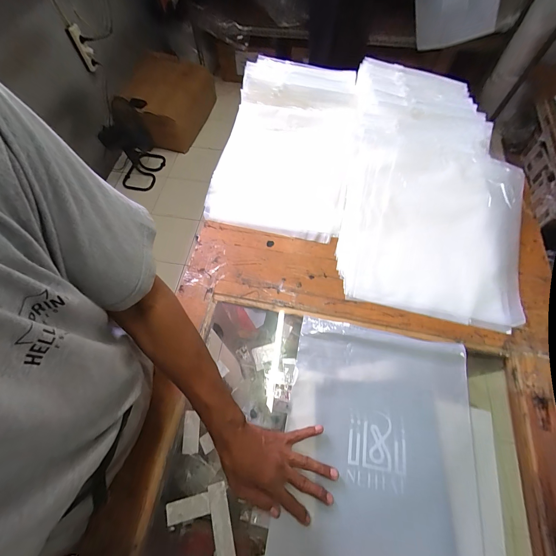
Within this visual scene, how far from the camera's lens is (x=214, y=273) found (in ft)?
1.962

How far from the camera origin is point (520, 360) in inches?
20.70

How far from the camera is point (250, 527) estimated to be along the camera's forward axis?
0.415m

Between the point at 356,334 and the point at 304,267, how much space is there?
0.566 ft

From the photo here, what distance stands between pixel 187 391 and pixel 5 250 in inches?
11.20

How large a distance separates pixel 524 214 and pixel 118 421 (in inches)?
35.83

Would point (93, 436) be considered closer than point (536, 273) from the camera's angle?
Yes

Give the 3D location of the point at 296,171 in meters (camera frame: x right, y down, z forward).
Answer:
(0.055, -0.315, 0.839)

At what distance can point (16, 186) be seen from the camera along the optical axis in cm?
18.5

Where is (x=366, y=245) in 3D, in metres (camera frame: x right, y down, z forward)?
(0.191, -0.069, 0.607)

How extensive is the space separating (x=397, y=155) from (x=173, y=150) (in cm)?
171.4

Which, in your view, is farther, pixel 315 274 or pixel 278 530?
pixel 315 274

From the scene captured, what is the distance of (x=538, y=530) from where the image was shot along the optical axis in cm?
41.6

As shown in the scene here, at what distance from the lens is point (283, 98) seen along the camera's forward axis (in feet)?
2.529

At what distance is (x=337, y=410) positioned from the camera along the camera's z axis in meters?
0.480

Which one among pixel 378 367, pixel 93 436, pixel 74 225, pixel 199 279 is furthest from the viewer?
pixel 199 279

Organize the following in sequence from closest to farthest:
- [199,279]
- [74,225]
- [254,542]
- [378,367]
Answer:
[74,225]
[254,542]
[378,367]
[199,279]

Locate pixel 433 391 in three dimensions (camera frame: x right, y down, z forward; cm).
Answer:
(27.1, 19.8, 49.2)

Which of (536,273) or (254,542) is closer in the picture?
(254,542)

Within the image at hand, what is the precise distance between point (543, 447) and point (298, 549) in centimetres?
42.6

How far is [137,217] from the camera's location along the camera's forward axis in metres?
0.328

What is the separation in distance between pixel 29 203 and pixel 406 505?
0.581m

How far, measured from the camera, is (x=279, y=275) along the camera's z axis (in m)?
0.596
